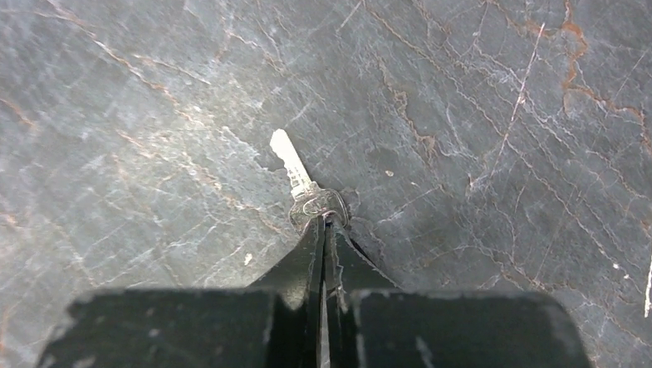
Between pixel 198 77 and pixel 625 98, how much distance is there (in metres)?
0.194

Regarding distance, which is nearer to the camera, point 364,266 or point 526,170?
point 364,266

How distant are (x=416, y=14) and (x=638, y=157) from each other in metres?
0.121

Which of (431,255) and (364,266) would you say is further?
(431,255)

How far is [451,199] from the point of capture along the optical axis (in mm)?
163

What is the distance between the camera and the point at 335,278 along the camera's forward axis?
84 millimetres

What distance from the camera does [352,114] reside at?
0.161m

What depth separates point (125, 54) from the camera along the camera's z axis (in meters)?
0.160

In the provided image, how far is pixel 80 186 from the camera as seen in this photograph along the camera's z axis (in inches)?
6.37

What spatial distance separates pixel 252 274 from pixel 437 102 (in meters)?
0.115

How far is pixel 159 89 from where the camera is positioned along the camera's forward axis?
16.1 centimetres

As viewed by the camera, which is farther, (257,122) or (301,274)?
(257,122)

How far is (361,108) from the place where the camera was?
0.161 metres

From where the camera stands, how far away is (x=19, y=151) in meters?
0.161

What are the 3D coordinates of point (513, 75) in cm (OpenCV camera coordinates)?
(8.5, -5.0, 16.1)

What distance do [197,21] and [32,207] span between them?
11.2 centimetres

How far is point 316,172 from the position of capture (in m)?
0.162

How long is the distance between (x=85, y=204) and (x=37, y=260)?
0.034m

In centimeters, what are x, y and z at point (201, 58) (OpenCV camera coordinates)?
(-5.6, -5.6, 16.0)

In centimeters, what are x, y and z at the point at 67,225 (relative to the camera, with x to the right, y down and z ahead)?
(-11.7, 1.9, 16.2)
